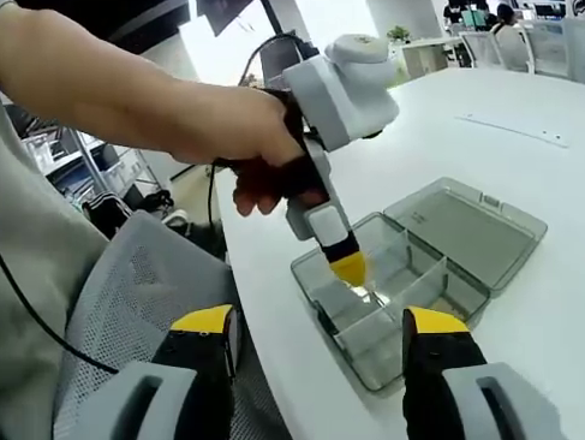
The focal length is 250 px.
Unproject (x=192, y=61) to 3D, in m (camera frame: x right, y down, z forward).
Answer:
(-1.718, -2.565, 3.386)

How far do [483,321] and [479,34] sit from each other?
2.19 m

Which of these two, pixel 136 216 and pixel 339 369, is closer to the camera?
pixel 339 369

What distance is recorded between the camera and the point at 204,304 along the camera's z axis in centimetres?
30.3

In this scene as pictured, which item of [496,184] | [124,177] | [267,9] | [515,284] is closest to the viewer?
[515,284]

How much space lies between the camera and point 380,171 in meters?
0.42

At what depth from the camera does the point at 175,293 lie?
28.3cm

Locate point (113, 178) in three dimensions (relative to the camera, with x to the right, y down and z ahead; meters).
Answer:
(-1.750, -0.355, 1.996)

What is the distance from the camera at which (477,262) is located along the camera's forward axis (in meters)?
0.19

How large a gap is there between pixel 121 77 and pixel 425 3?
20.509 ft

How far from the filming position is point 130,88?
0.413ft

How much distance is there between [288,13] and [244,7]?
4011 mm

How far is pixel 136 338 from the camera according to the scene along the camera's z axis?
0.19 m

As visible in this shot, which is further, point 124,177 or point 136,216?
point 124,177

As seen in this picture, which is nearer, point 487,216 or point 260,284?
point 487,216

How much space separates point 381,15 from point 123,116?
5.51m

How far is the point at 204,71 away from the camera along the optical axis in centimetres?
349.3

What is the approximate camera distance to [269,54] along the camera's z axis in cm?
92.0

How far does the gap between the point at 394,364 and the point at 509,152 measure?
0.39 m

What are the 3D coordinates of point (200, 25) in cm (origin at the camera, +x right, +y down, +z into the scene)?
(-162.4, -315.8, 309.8)

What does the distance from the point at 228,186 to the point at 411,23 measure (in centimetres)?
552.2

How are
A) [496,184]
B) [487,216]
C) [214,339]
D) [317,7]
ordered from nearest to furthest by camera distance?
1. [214,339]
2. [487,216]
3. [496,184]
4. [317,7]

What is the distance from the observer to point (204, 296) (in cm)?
31.5
